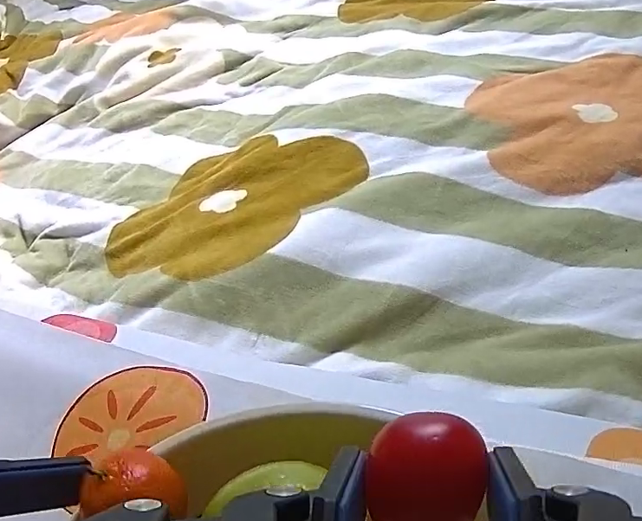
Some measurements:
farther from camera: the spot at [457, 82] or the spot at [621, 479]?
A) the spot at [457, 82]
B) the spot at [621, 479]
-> A) the spot at [457, 82]
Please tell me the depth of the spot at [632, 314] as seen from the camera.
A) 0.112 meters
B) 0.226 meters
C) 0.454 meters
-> C) 0.454 meters
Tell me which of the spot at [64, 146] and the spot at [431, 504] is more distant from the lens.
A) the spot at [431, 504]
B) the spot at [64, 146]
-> B) the spot at [64, 146]
